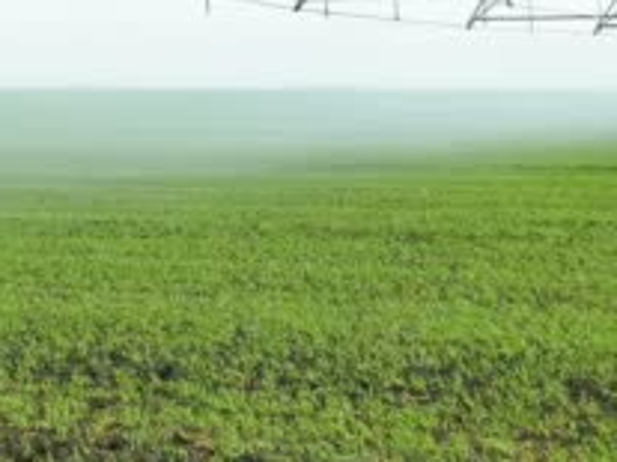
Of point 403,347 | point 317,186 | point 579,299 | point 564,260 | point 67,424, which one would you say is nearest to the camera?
point 67,424

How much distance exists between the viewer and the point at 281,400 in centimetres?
788

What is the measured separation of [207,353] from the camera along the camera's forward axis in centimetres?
904

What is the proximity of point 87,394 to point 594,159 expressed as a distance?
19.4m

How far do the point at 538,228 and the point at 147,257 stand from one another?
4.18 meters

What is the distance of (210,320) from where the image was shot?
1001cm

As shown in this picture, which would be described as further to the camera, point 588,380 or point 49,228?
point 49,228

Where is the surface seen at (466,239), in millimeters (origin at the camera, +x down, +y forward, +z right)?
(82, 14400, 1454)

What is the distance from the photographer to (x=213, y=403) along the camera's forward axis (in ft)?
25.8

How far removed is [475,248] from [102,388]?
6034mm

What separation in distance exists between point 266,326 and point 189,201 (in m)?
8.92

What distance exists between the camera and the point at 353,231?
15.1m

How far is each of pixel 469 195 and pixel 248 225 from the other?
4343 mm

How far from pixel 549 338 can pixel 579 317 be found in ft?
2.58

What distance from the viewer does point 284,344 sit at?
9.21 meters

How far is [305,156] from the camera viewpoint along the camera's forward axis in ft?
94.2

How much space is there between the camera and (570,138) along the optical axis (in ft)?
118

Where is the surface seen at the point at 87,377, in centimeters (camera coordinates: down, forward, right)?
(79, 858, -119)

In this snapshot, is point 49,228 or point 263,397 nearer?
point 263,397

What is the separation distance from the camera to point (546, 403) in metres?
7.75

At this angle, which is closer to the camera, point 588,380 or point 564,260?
point 588,380

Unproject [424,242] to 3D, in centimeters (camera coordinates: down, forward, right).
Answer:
(11, 1416, 105)

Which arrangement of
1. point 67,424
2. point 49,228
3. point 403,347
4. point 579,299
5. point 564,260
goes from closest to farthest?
1. point 67,424
2. point 403,347
3. point 579,299
4. point 564,260
5. point 49,228
